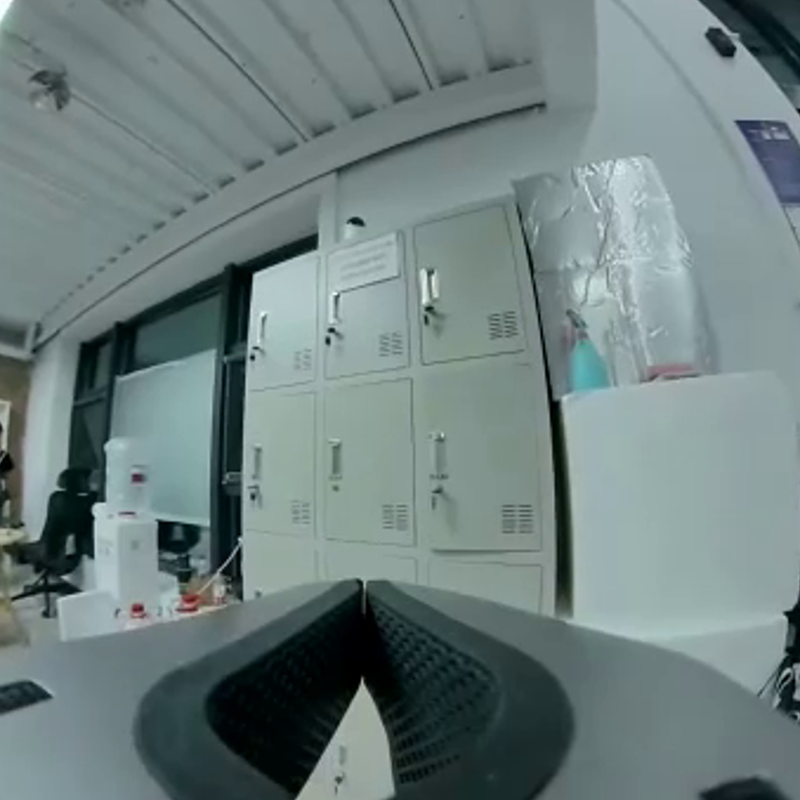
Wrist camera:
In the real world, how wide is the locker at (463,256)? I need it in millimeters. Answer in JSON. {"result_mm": 264}
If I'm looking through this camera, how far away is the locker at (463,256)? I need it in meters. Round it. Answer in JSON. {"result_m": 0.90}
